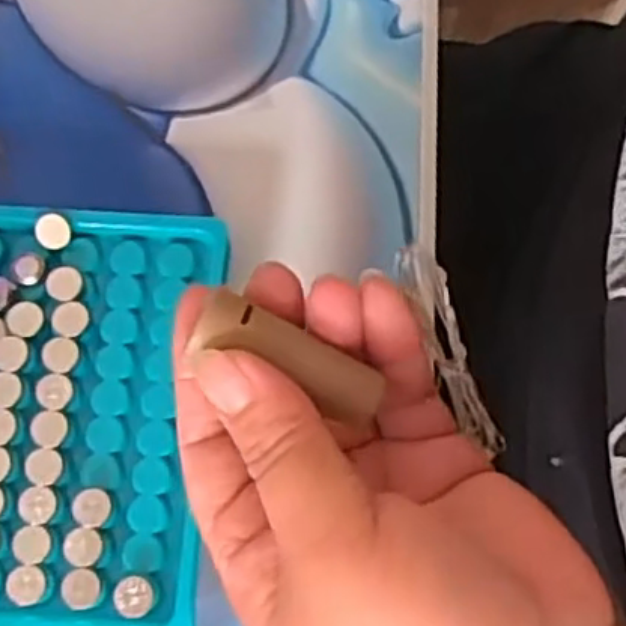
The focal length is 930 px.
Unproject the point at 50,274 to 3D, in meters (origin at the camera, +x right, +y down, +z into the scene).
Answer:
(-0.083, -0.012, 0.292)

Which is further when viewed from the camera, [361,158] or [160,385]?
[361,158]

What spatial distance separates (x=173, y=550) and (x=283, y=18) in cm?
19.4

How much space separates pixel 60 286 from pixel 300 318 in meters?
0.093

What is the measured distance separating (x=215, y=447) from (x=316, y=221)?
111 mm

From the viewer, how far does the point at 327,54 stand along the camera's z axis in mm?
337

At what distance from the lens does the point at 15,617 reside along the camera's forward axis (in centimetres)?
26.6

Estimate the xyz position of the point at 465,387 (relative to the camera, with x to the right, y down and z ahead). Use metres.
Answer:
(0.043, 0.021, 0.264)

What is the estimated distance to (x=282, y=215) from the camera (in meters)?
0.325

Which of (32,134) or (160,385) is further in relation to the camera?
(32,134)

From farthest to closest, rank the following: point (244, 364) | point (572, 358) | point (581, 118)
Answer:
point (581, 118) → point (572, 358) → point (244, 364)

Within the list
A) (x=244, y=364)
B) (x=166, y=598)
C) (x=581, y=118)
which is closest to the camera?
(x=244, y=364)

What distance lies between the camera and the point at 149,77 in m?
0.336

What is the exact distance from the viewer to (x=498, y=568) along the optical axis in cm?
20.3

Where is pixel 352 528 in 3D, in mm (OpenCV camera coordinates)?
(9, 46, 198)

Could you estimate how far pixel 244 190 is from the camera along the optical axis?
1.069 ft

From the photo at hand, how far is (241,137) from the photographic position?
330 millimetres

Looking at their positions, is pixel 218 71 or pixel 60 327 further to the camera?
pixel 218 71

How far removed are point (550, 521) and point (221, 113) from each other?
184 millimetres

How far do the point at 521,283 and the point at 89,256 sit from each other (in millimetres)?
148

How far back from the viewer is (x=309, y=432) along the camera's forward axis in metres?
0.211

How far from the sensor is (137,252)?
30.1 centimetres

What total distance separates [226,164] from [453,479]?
142 millimetres
